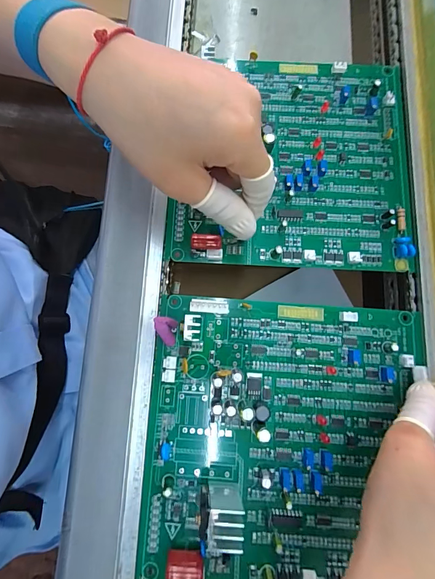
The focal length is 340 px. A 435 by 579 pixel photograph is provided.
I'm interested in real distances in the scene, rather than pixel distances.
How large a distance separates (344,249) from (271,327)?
0.081m

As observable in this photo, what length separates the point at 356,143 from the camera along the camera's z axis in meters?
0.269

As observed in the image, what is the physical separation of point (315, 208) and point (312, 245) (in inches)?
1.19

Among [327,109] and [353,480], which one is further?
[327,109]

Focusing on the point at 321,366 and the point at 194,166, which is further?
the point at 321,366

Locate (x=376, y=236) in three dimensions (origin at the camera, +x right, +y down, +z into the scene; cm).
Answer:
(12.2, -4.2, 26.3)

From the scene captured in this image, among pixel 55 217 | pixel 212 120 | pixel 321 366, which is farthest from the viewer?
pixel 55 217

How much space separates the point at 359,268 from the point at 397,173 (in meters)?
0.085

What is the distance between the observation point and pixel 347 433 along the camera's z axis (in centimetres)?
24.8

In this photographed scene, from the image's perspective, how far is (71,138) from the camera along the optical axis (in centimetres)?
56.7

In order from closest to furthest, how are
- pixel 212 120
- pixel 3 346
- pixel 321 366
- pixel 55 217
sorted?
pixel 212 120, pixel 3 346, pixel 321 366, pixel 55 217

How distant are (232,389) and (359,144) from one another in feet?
0.705

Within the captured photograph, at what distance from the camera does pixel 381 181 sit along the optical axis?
0.878 feet

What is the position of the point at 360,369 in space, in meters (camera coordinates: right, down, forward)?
(0.101, 0.054, 0.254)

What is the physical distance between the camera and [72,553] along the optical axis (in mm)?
233

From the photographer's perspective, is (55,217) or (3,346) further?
(55,217)

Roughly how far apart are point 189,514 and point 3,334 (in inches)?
6.65

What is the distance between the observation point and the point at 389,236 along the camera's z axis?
0.263 metres

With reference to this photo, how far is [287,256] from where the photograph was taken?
0.851 ft

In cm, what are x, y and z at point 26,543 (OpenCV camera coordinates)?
(-19.6, 25.6, 38.0)

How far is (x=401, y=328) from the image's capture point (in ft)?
0.843

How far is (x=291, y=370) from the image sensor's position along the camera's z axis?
252mm

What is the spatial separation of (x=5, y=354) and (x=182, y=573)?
17.1 cm
